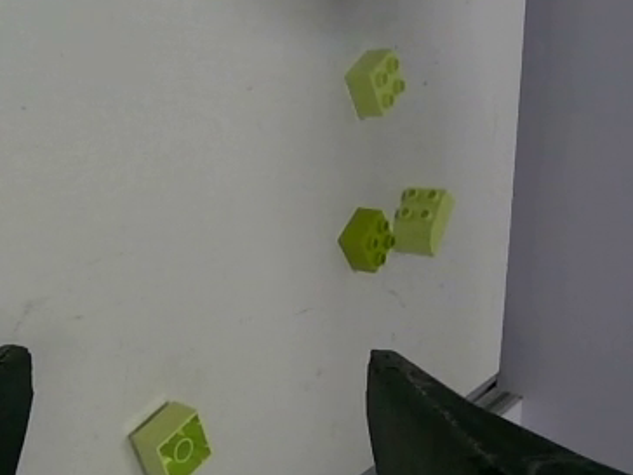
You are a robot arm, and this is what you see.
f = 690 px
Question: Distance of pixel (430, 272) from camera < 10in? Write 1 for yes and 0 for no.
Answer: 0

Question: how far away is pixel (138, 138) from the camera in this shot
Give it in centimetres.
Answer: approximately 32.3cm

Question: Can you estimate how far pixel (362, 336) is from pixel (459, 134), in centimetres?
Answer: approximately 20.2cm

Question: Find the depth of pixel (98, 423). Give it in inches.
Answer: approximately 12.6in

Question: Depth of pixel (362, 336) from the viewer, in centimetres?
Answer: approximately 51.7cm

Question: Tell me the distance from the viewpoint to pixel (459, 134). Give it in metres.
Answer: approximately 0.607m

